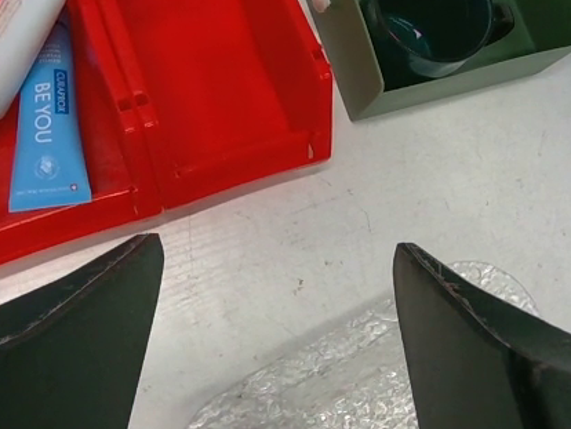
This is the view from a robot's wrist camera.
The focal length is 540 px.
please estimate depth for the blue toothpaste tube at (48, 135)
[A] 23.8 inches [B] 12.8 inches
B
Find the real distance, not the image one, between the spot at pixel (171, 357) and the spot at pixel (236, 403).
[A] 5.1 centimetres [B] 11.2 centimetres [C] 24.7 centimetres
A
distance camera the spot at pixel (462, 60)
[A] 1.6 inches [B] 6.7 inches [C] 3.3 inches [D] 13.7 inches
D
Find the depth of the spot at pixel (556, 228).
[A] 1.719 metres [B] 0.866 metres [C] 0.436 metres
C
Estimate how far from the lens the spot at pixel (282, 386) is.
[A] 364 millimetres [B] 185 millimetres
A
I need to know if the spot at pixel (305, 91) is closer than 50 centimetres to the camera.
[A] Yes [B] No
A
